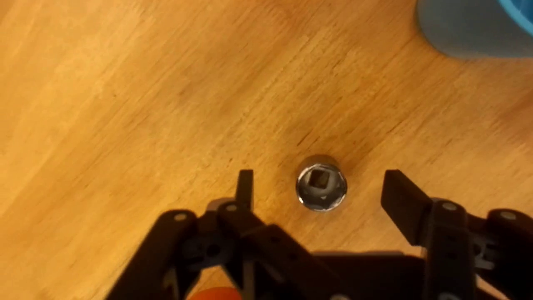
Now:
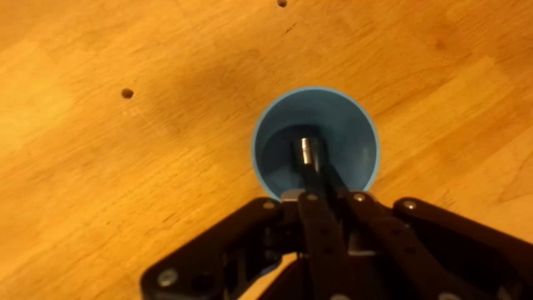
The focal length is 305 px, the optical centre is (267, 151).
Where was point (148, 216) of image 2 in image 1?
[277, 142]
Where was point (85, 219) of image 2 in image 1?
[203, 160]
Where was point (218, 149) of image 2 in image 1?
[354, 25]
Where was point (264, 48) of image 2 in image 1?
out of view
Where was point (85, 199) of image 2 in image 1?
[196, 136]
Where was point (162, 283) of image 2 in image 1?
on the gripper
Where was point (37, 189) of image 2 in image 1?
[138, 136]
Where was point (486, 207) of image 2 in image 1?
out of view
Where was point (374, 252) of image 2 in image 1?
on the gripper
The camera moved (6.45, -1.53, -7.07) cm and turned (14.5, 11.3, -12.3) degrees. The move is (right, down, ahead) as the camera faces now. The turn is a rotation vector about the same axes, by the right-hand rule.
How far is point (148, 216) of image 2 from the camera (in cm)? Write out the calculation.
In image 1: (277, 142)
Lens distortion: small
With the camera's turn undone = (277, 142) rotated by (-14.5, -11.3, 12.3) degrees = (209, 216)
Disparity in x = 209 − 148 = 61 px
Pixels from centre = 209 − 267 = -58 px
Depth = (focal length × move right − pixels from centre × move ahead) ÷ disparity = (305 × 6.45 − (-58) × (-7.07)) ÷ 61 = (1967.25 − 410.06) ÷ 61 = 1557.19 ÷ 61 = 25.5 cm
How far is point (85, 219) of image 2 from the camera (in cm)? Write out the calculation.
In image 1: (203, 160)
Lens distortion: small
With the camera's turn undone = (203, 160) rotated by (-14.5, -11.3, 12.3) degrees = (124, 220)
Disparity in x = 124 − 85 = 39 px
Pixels from centre = 124 − 267 = -143 px
Depth = (focal length × move right − pixels from centre × move ahead) ÷ disparity = (305 × 6.45 − (-143) × (-7.07)) ÷ 39 = (1967.25 − 1011.01) ÷ 39 = 956.24 ÷ 39 = 24.5 cm
